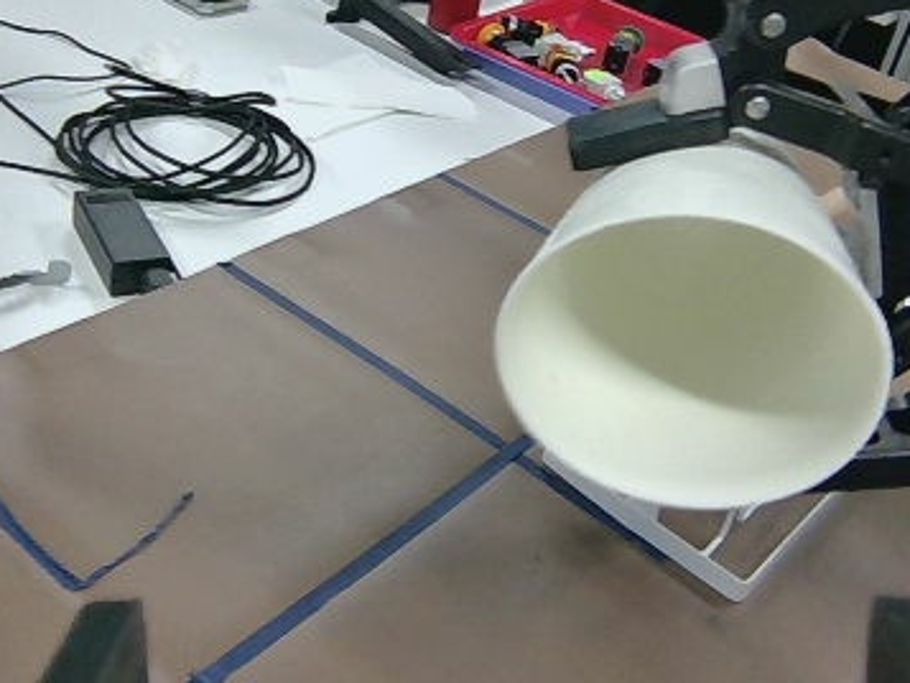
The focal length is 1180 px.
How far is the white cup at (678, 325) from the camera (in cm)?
30.9
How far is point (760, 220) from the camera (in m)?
0.281
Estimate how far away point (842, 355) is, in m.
0.290
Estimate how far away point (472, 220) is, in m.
0.907
